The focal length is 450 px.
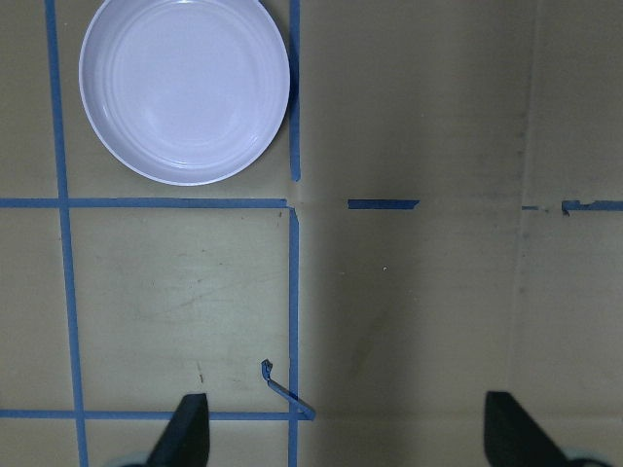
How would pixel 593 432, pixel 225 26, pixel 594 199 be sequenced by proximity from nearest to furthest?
pixel 225 26 → pixel 594 199 → pixel 593 432

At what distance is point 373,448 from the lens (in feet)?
1.69

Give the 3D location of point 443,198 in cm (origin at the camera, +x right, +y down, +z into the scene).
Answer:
(13.3, -3.5, 46.9)

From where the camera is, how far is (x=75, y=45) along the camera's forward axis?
444mm

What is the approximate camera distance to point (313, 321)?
49.0 cm

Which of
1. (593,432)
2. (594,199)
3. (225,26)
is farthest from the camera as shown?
(593,432)

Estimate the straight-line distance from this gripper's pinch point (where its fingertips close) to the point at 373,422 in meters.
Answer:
0.39

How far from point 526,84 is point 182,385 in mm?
484

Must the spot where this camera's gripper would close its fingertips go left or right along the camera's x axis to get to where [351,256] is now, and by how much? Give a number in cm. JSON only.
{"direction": "right", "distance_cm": 2.7}

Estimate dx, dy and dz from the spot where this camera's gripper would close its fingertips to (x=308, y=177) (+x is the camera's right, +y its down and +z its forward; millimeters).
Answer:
(-20, -116, 305)

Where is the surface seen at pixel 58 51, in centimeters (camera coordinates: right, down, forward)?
(-25.5, -18.1, 44.5)

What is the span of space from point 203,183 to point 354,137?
0.517ft

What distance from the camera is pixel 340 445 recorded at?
0.51 m

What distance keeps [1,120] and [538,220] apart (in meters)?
0.56

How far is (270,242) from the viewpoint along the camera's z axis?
47.6cm

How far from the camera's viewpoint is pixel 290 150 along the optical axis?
1.509 feet

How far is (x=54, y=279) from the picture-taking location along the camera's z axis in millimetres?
482

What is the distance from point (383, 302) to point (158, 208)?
0.26 meters

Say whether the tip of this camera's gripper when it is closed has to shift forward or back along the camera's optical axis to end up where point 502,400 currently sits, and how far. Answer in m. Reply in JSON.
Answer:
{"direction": "back", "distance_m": 0.024}

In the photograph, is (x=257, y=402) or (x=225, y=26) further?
(x=257, y=402)

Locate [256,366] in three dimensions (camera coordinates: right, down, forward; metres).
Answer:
(-0.066, 0.148, 0.498)

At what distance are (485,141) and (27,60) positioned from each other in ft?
1.53

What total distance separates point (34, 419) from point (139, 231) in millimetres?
255

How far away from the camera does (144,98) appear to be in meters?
0.45

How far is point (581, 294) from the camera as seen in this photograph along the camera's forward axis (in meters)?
0.49

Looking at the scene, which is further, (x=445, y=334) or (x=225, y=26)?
(x=445, y=334)
